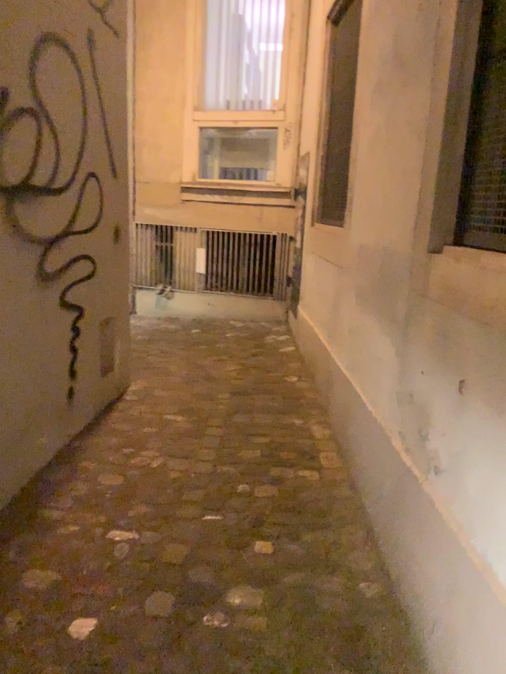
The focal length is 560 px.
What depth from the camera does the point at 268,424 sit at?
2809 millimetres

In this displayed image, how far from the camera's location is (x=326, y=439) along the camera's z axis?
2.64 m

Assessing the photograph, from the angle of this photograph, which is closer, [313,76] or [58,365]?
[58,365]

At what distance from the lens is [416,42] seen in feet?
5.47

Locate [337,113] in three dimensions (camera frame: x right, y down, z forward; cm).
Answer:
(48, -122, 314)

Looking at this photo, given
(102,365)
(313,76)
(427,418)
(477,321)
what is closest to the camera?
(477,321)

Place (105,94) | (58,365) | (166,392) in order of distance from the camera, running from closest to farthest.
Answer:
(58,365) < (105,94) < (166,392)

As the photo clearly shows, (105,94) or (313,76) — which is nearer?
(105,94)

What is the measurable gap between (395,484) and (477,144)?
0.98m

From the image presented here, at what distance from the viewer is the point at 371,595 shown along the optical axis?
1689 millimetres

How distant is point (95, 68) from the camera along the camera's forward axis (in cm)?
253

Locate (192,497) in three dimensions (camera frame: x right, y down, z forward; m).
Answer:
(-0.23, 0.66, 2.17)

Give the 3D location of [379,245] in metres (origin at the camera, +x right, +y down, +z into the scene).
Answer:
(0.46, -0.31, 2.01)

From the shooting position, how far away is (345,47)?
303 centimetres

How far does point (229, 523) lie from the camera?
2.02 meters

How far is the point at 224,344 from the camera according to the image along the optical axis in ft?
13.7

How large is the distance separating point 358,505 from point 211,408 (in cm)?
110

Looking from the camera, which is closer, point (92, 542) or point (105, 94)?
point (92, 542)

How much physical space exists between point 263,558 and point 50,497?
0.84 meters

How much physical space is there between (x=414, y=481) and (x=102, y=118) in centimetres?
216

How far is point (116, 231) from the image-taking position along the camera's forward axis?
2877 millimetres

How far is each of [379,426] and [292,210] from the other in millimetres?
3053

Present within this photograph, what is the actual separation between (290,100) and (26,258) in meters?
3.19
